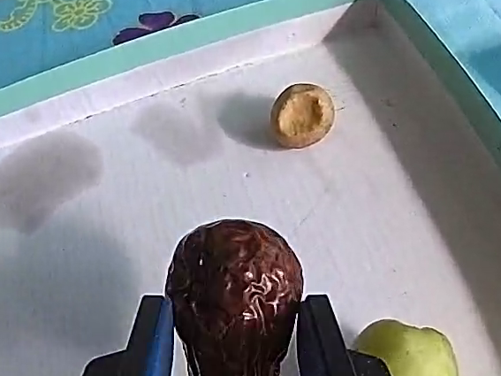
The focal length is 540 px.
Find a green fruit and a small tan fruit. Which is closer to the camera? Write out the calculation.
Green fruit: pixel (420, 356), depth ≈ 13.0 cm
Small tan fruit: pixel (302, 117), depth ≈ 20.6 cm
Comparison: 13.0 < 20.6
Answer: green fruit
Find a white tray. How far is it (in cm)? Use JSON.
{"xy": [33, 225], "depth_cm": 22.0}
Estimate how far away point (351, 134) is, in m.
0.218
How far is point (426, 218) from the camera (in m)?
0.191
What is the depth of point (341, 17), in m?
0.244
